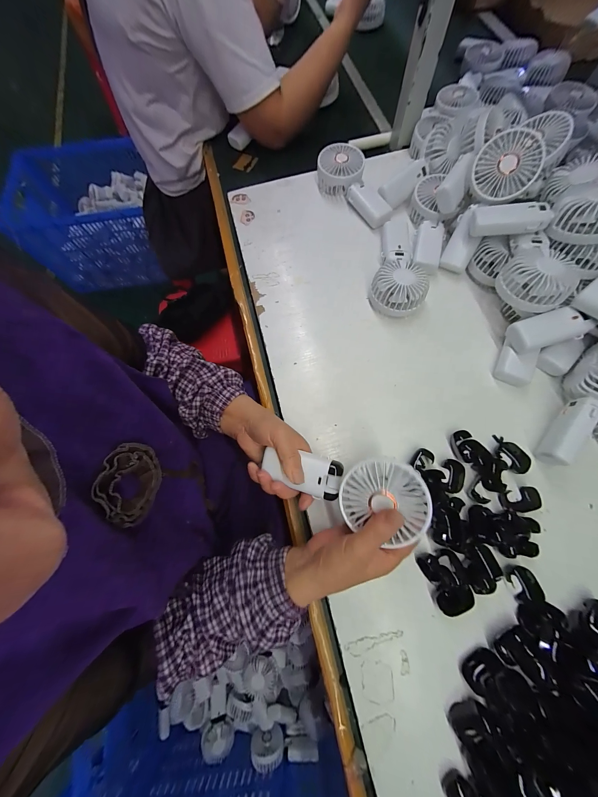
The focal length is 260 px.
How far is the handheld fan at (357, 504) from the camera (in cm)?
27.8
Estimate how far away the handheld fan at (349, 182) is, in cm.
48.9
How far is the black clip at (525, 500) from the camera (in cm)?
33.5
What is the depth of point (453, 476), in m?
0.34
